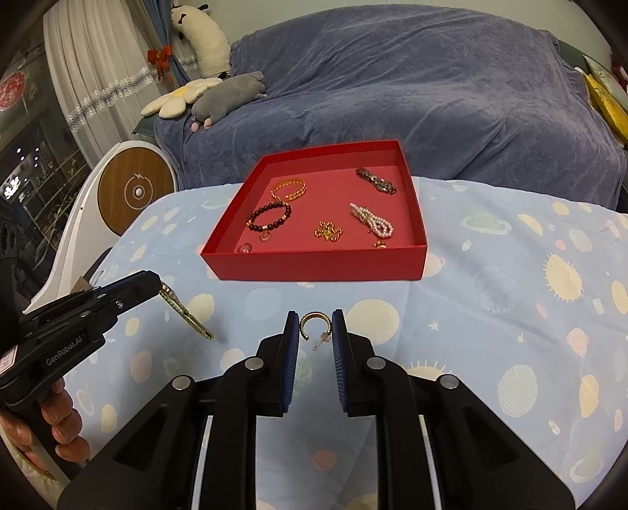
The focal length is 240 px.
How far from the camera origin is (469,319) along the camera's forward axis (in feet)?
0.604

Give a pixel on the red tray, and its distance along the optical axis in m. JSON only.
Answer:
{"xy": [314, 267], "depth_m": 0.237}

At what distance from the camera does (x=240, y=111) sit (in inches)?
38.12

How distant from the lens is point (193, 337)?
0.241 metres

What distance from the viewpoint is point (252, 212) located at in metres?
0.371

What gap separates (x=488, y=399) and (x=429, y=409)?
5.52 inches

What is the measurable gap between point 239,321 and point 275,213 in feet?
0.581

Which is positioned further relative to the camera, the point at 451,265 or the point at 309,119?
the point at 309,119

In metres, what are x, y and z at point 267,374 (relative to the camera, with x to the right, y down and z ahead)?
(-0.017, 0.042, 0.076)

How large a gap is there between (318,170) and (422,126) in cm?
46.8

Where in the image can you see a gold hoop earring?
(314, 324)

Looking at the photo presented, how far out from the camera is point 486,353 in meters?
0.158

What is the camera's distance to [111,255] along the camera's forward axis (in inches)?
17.33

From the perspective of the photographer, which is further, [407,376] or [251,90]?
[251,90]

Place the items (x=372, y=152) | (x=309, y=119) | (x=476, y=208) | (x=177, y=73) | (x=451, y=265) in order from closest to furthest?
(x=451, y=265) < (x=476, y=208) < (x=372, y=152) < (x=309, y=119) < (x=177, y=73)

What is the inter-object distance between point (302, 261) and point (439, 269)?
0.142 metres

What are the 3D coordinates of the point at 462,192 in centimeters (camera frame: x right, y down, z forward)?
(21.2, -8.8, 29.1)

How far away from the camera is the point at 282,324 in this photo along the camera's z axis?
232mm

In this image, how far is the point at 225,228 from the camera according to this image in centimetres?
30.4
